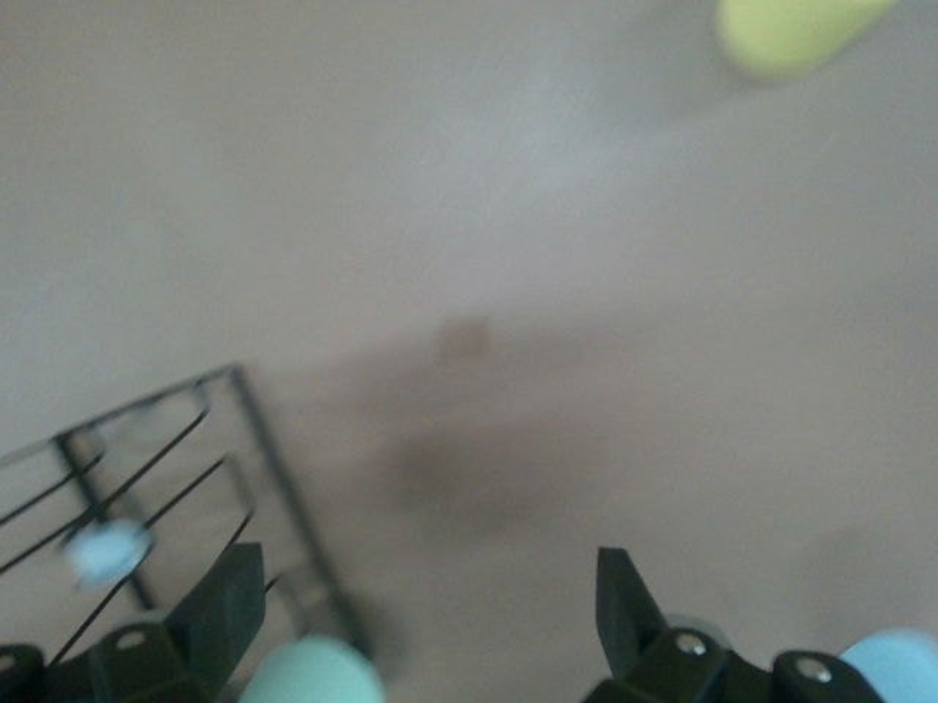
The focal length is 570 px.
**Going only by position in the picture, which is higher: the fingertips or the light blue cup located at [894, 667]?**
In the picture, the fingertips appear higher than the light blue cup located at [894, 667].

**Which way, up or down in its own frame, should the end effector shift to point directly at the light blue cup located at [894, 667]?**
It's down.

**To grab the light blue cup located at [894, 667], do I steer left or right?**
Right!

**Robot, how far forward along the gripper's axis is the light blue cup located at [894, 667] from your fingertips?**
Estimated 0.165 meters.

